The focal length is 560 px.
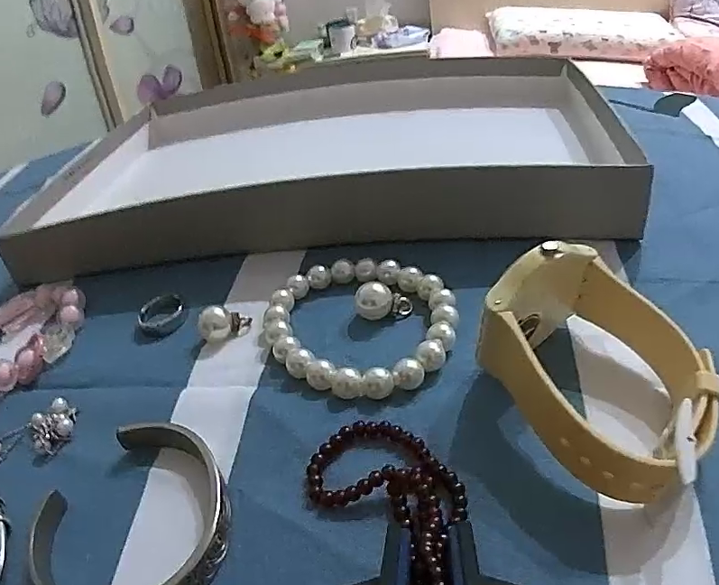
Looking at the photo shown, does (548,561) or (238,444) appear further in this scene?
(238,444)

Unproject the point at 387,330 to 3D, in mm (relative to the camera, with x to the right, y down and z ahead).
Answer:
(10, 13, 194)

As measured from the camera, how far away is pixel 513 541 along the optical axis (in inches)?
4.79

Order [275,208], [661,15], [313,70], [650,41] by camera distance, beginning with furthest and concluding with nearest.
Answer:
[661,15]
[650,41]
[313,70]
[275,208]

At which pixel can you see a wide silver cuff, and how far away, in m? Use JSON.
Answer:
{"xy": [142, 529], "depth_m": 0.143}

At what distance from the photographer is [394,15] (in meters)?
2.08

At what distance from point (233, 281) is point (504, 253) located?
114 millimetres

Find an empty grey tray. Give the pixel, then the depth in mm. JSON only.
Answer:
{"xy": [332, 218], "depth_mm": 233}

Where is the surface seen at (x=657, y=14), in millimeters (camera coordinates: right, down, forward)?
(1079, -1142, 1749)

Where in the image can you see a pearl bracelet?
[364, 339]

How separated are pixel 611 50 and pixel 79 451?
6.088ft

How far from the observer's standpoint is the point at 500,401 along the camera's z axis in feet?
0.52

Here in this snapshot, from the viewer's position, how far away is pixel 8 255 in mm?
267

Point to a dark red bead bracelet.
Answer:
[377, 470]

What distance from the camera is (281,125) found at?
0.40m

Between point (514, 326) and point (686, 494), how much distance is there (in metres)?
0.07

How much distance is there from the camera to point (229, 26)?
6.600 ft

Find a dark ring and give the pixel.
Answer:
(162, 314)

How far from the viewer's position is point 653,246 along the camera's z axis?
214 mm

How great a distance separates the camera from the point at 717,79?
90.9 cm

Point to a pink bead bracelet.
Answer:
[12, 348]

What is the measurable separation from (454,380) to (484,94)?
274 mm

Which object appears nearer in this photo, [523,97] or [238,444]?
[238,444]
